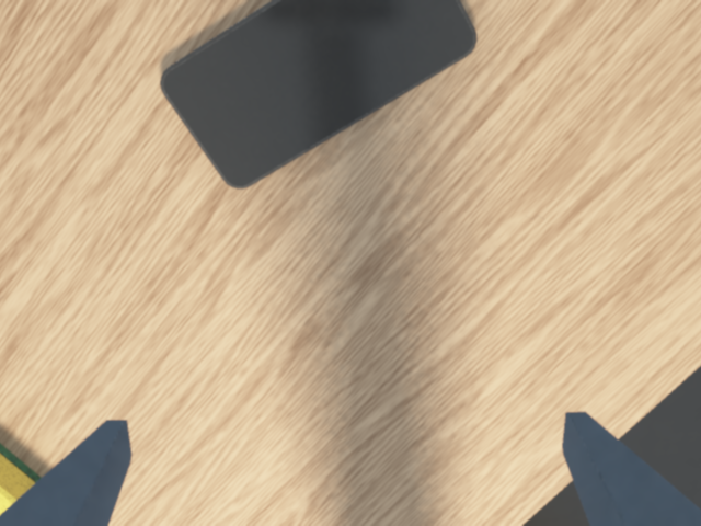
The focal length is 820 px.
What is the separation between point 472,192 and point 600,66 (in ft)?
0.293

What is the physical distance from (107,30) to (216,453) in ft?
0.813

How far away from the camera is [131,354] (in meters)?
0.463

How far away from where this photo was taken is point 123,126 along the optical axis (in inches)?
16.26

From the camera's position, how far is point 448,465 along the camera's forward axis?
499 millimetres

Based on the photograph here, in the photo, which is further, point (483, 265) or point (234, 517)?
point (234, 517)

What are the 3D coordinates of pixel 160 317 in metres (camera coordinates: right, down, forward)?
(-0.105, 0.030, 0.455)

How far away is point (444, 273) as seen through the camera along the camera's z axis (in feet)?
1.472

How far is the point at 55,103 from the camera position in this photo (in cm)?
40.8

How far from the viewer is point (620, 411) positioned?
48.7 cm

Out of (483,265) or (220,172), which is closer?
(220,172)

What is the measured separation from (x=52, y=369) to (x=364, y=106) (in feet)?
0.760

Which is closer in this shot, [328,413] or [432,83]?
[432,83]

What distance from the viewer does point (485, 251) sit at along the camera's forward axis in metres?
0.444

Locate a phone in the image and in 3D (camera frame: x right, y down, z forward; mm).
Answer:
(307, 76), at (-21, -91, 397)

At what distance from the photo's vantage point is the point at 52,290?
0.447 m

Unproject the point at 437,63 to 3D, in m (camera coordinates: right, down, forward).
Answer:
(0.042, -0.097, 0.396)

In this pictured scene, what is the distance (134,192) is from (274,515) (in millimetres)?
221
